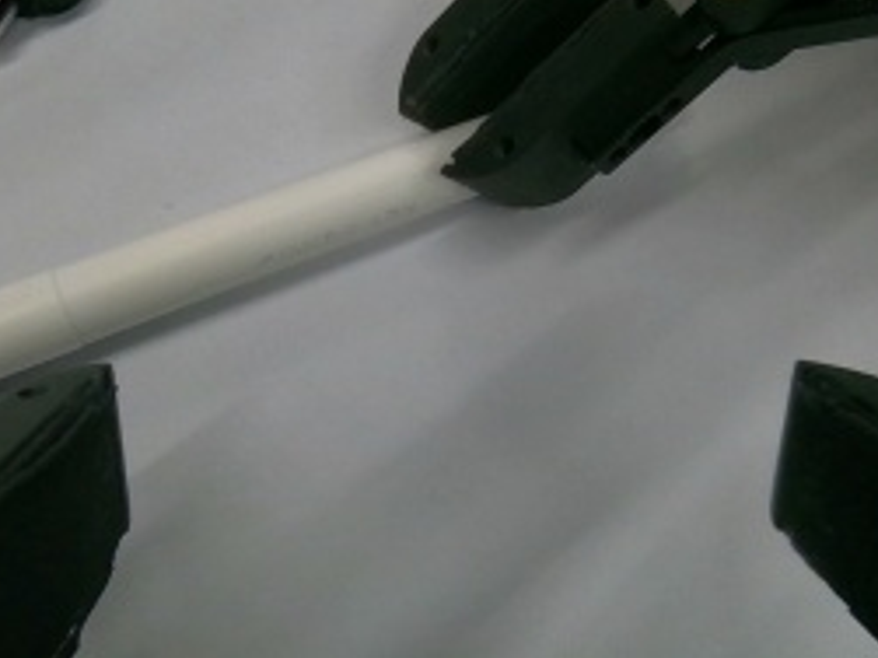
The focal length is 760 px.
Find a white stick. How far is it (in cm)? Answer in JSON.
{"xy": [33, 320], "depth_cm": 11.6}
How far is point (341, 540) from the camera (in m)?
0.12
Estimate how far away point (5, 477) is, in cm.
6.8
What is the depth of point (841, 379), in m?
0.08
